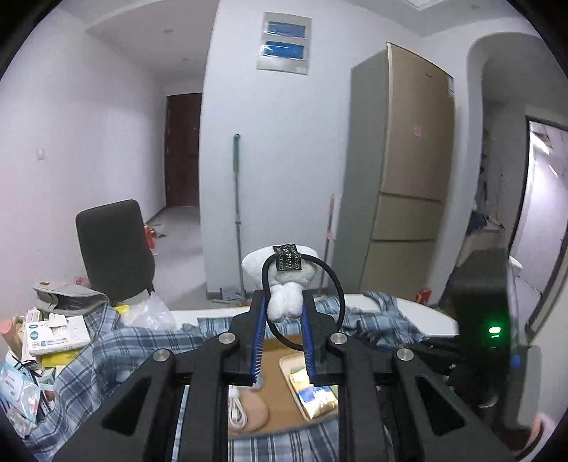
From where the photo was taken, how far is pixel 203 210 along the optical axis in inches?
52.89

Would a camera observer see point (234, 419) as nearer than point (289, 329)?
Yes

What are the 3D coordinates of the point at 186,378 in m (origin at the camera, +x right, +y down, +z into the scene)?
(-0.035, 0.049, 0.061)

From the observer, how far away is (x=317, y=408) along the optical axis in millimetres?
264

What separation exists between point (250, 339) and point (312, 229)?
1459 millimetres

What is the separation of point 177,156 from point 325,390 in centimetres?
414.6

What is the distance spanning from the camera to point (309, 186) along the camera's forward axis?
1.398 metres

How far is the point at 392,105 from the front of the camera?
0.794m

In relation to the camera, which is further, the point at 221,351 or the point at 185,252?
the point at 185,252

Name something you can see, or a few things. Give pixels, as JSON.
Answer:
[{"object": "white plush hair tie", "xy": [284, 302]}]

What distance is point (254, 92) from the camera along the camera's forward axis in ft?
3.633

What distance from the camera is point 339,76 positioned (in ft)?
3.685

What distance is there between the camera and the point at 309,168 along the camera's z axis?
1.355 metres

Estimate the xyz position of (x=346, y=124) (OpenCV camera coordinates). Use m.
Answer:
(0.415, -0.767, 1.270)

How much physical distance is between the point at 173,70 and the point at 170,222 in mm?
2548

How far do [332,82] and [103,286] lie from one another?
177.4 cm

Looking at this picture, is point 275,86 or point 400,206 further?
point 275,86

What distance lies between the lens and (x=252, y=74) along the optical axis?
105.3 cm
